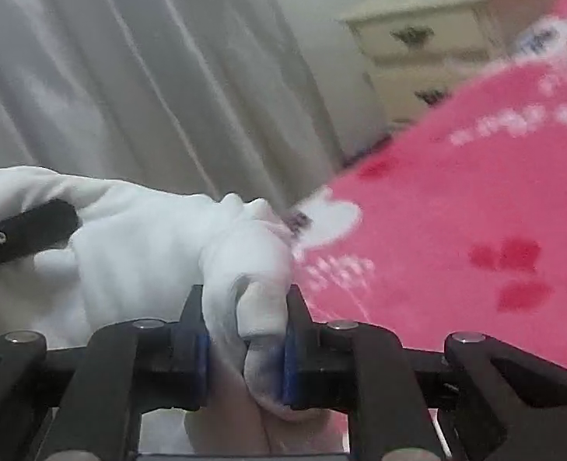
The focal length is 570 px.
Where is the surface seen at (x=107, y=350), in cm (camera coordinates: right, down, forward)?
(-2.6, 1.8, 8.3)

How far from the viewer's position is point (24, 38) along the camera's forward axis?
1.26 m

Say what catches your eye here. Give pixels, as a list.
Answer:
- white garment (162, 247)

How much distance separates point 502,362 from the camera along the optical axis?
8.2 cm

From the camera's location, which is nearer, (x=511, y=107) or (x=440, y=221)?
(x=440, y=221)

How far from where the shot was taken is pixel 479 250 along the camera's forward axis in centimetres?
57.0

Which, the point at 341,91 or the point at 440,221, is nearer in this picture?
the point at 440,221

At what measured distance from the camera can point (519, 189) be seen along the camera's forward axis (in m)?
0.62

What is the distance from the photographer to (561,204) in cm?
56.5

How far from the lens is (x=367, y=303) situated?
57.8 cm

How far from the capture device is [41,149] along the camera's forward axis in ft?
4.46

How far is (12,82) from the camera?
50.50 inches

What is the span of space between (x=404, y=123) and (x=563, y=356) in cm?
132.4

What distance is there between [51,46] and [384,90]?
3.067 feet

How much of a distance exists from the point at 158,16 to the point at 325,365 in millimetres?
1461

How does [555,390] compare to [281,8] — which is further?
[281,8]

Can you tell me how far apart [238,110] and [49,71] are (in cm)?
50.9

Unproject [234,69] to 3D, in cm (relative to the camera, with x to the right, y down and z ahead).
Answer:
(-12.9, -43.0, 152.2)
